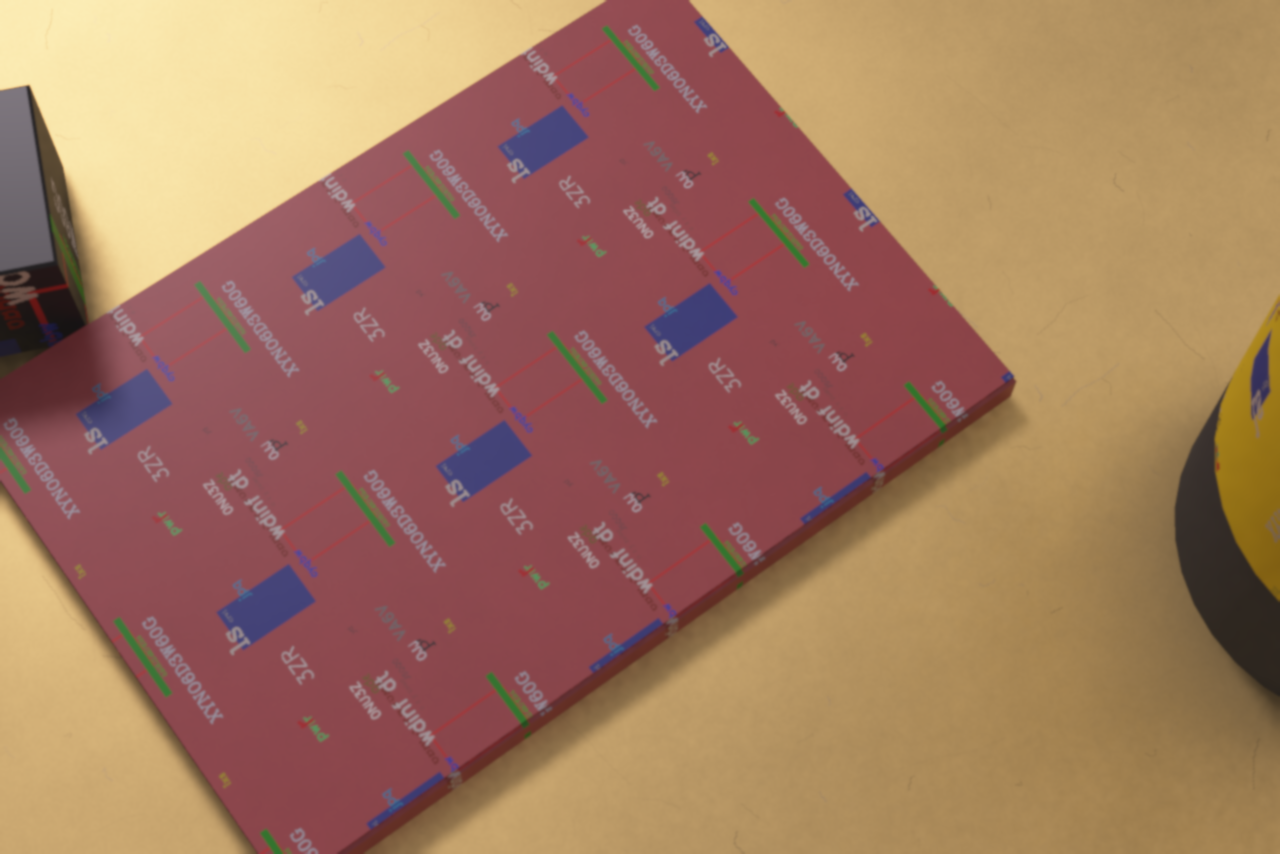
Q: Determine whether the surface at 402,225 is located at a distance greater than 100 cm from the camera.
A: No
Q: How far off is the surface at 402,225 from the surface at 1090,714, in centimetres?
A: 18.7
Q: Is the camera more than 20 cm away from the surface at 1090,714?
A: Yes
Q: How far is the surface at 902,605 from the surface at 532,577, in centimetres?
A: 8.1
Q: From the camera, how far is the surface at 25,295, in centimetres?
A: 53.9
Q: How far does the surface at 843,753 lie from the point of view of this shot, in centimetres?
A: 53.2
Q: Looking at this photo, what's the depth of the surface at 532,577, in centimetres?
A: 53.6
